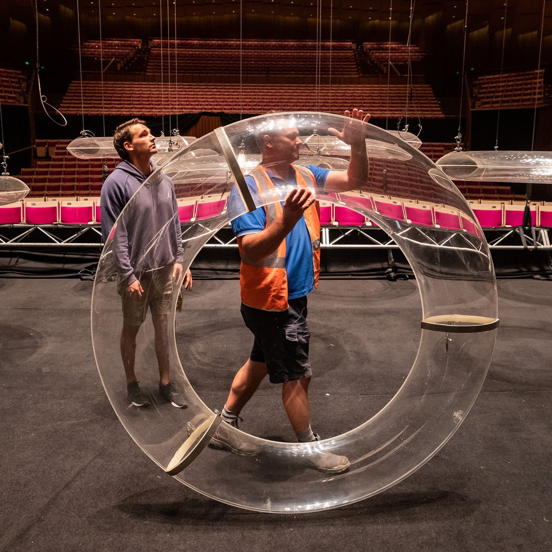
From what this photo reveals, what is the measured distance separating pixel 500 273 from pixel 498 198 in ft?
12.7

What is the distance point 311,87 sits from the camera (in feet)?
51.2

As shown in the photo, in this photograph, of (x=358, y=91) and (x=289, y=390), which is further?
(x=358, y=91)

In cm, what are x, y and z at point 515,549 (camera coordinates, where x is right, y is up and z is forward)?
(83, -94, 183)

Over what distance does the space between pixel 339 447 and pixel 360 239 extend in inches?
210

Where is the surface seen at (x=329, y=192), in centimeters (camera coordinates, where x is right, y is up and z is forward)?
(19, 30, 191)

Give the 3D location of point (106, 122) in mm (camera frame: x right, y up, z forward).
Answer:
(-4500, 4082, 14094)

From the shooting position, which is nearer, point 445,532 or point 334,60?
point 445,532

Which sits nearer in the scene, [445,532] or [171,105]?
[445,532]

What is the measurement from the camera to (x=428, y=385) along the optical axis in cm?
196

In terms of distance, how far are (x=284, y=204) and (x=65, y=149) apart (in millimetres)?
13200

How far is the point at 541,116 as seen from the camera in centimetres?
1221

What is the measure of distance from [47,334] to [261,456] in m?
2.95

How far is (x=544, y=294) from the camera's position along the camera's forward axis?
18.9 feet

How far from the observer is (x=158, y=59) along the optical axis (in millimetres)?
17031

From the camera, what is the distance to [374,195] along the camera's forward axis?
1890mm

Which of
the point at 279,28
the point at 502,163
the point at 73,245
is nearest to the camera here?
the point at 502,163

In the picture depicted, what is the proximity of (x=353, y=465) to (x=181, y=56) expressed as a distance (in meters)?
17.8

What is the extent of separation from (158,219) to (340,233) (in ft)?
18.8

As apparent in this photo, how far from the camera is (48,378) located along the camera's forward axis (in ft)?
11.3

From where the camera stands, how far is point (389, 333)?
14.3ft

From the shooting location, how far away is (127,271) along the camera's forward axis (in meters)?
1.69

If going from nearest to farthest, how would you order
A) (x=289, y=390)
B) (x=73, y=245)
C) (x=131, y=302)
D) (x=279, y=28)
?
(x=131, y=302), (x=289, y=390), (x=73, y=245), (x=279, y=28)
